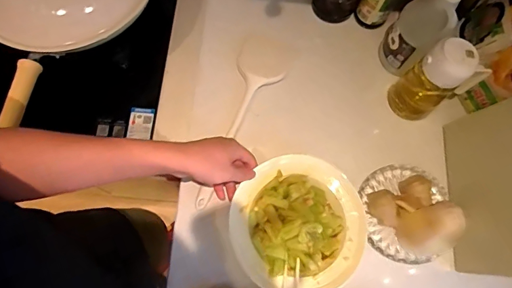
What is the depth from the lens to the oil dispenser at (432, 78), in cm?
62.9
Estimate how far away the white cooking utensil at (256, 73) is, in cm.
67.9
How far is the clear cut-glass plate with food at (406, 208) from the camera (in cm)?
62.0
